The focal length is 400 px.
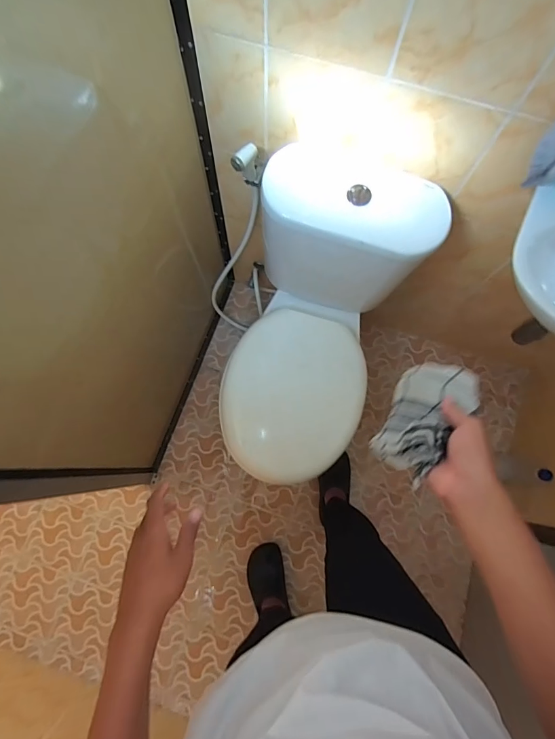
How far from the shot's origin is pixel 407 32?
1.843 ft

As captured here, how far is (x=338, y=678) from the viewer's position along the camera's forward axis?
38.0 cm

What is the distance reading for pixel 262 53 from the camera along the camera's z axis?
2.150ft

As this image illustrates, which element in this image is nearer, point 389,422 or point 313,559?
point 389,422

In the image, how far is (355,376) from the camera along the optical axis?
101.0 centimetres

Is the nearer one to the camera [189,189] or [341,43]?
[341,43]

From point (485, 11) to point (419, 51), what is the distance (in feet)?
0.29

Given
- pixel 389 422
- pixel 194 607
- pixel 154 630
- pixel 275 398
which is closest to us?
pixel 154 630

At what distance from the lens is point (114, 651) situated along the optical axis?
1.304 ft

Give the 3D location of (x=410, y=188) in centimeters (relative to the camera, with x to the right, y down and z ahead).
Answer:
(25.3, -34.3, 76.4)

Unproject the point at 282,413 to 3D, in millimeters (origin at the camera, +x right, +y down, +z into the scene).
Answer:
(13, 109, 999)

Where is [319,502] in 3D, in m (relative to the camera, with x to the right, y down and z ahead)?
(0.140, 0.437, 1.327)

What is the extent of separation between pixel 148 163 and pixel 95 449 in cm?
72.0

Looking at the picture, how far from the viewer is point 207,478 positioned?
1374 millimetres

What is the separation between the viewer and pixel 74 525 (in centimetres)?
133.1

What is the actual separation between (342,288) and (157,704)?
131.8 centimetres

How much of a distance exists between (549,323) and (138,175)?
908mm

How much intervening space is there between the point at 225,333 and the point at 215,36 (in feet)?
3.02

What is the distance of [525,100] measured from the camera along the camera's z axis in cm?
60.8

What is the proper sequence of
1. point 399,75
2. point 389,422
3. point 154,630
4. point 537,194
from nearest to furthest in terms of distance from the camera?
1. point 154,630
2. point 389,422
3. point 399,75
4. point 537,194

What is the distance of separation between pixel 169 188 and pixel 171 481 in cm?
91.1

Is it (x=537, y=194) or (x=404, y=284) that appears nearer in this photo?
(x=537, y=194)

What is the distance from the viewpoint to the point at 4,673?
112.3 cm
